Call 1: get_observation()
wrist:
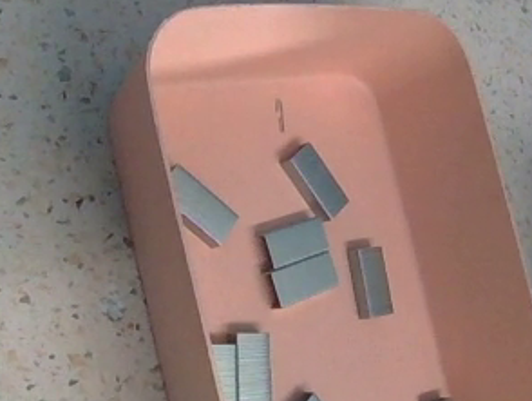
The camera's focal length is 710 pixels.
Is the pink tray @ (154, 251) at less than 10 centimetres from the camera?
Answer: no
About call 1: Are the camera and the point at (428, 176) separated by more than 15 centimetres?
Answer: yes
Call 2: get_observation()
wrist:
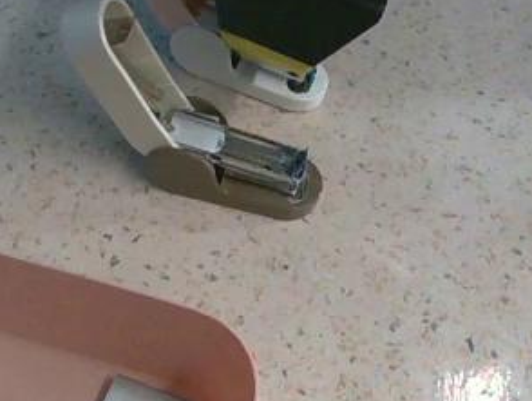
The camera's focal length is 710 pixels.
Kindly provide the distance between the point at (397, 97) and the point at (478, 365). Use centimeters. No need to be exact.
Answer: 12 centimetres
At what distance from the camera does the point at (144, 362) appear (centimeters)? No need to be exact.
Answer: 22 centimetres
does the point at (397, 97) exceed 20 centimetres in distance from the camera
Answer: yes
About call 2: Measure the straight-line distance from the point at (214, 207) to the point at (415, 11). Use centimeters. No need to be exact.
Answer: 16 centimetres
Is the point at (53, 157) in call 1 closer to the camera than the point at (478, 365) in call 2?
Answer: yes
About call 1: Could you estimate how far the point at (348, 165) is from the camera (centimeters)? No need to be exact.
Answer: 27 centimetres
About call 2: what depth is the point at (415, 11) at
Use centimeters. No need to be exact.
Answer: 35 centimetres
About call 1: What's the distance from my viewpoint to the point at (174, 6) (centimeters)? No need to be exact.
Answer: 24 centimetres
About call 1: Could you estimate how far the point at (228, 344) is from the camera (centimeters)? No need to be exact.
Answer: 22 centimetres
